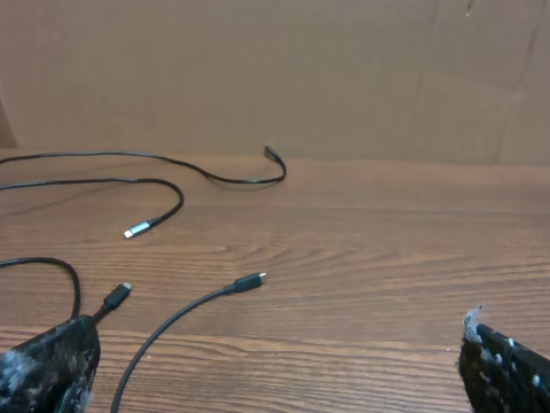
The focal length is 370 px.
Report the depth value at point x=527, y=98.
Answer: approximately 54.8 cm
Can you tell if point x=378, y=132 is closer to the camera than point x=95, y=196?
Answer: no
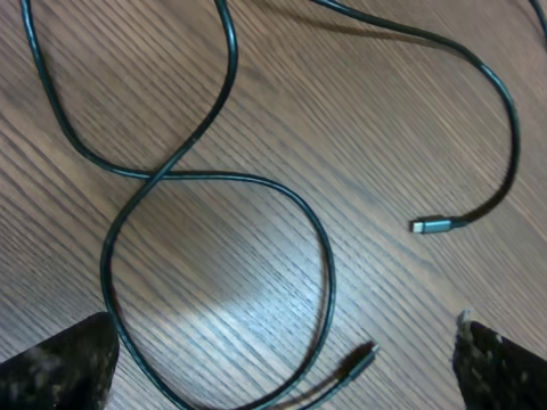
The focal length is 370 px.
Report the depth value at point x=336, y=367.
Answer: approximately 24.6 cm
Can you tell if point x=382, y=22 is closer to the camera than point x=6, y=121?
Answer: no
